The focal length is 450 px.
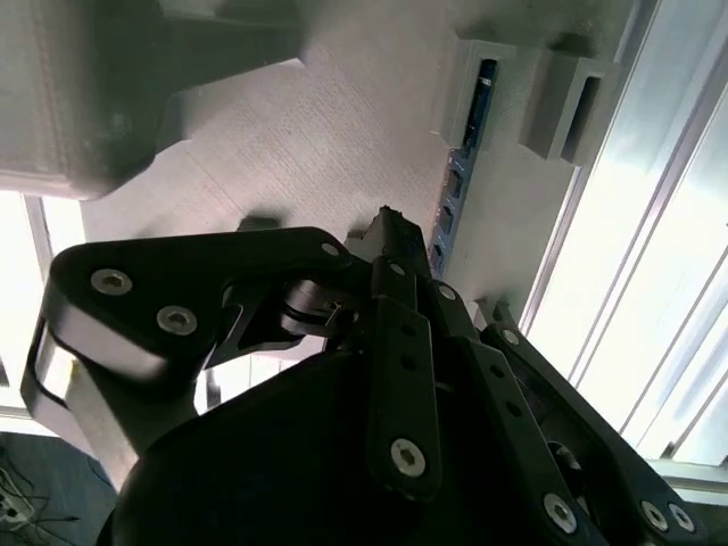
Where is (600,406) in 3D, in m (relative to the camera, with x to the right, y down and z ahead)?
(0.136, 0.079, 0.255)

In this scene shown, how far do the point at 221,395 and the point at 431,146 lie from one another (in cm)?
17.9

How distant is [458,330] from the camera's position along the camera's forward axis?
114mm

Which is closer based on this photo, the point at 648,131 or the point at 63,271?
the point at 63,271

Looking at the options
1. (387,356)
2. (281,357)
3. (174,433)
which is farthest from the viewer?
(281,357)

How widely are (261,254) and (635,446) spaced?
27.7 centimetres

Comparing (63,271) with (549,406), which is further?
(549,406)

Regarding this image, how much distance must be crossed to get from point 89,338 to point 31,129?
0.038m

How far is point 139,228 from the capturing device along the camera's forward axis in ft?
0.654

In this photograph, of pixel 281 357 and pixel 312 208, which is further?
pixel 281 357

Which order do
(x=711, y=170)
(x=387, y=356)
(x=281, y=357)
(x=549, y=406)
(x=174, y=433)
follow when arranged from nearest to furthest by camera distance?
(x=174, y=433) < (x=387, y=356) < (x=549, y=406) < (x=711, y=170) < (x=281, y=357)

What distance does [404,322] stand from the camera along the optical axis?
98mm

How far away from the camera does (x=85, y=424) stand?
7.5cm

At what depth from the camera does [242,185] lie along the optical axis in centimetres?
18.9

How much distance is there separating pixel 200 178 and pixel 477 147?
4.41 inches

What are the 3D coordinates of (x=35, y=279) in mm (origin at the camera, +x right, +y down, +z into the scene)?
(-162, 5, 220)

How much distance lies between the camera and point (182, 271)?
0.285ft

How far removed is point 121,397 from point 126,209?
5.80 inches

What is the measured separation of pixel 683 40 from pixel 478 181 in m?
0.089

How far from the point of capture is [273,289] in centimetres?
10.7

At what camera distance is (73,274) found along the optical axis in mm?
74

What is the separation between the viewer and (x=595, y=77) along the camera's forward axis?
0.149 meters

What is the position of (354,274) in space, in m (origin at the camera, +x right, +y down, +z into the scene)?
(-0.002, 0.001, 0.122)
